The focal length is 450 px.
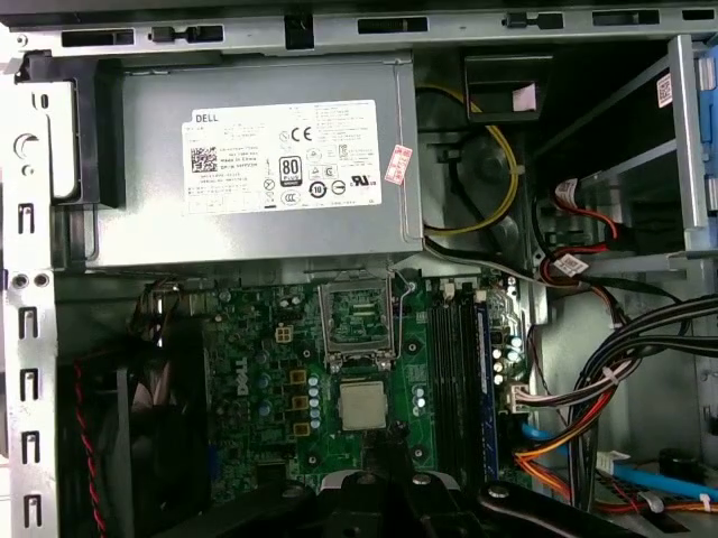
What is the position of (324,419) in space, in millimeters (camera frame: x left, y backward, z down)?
(23, -312, 102)

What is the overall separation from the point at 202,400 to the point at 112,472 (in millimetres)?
91

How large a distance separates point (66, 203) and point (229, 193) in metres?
0.059

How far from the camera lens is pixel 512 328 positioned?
31.7 cm

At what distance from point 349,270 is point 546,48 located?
18.2cm

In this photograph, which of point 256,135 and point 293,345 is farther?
point 293,345

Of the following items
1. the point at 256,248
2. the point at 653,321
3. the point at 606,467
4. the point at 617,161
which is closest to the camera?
the point at 256,248

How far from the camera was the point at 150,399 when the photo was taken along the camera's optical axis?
211mm

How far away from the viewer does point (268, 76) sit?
177 mm

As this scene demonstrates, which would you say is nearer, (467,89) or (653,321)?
(467,89)

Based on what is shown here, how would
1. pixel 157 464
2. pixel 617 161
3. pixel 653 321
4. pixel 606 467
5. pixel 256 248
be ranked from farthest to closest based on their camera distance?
pixel 606 467, pixel 653 321, pixel 617 161, pixel 157 464, pixel 256 248

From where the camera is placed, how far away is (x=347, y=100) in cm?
17.8

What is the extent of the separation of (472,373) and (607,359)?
8.5cm

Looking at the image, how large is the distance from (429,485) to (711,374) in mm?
346

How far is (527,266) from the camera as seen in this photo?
32.5cm

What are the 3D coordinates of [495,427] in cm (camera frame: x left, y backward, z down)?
(-8.9, -28.6, 9.9)

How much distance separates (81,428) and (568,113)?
0.300 meters

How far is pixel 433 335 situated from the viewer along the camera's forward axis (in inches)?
12.25

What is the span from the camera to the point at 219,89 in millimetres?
176

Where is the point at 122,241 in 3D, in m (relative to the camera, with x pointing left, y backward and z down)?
(0.093, -0.174, -0.013)

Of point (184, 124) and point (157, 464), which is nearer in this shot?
point (184, 124)

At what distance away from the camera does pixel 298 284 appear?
319 mm

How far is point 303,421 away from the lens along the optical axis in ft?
1.021
